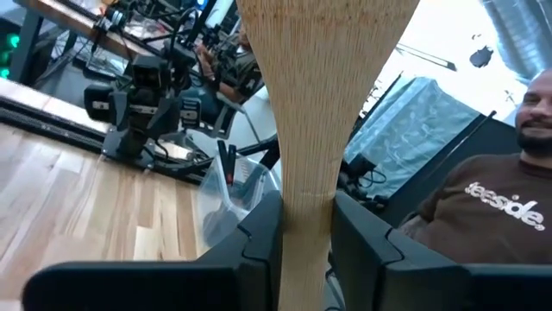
The person @ 492,207 or the spot at pixel 73,98: which one is nearer the camera? Answer in JSON. Answer: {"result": "person @ 492,207"}
how far away is the spot at pixel 25,21 from the camera in this shot
I need it in m. Answer in JSON. Answer: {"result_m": 1.30}
How much distance separates the camera from the spot at pixel 405,76 in m? Answer in JSON. Answer: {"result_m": 2.84}
Between the spot at pixel 283,117 and the spot at pixel 176,178, how much farther out is the latter in m? Answer in JSON. Answer: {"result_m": 0.72}
Is distance camera to the spot at pixel 429,57 smaller than 10 m? Answer in JSON. Answer: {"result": true}
What's the depth to the spot at pixel 442,96 in m? Answer in JSON. Answer: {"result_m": 2.33}
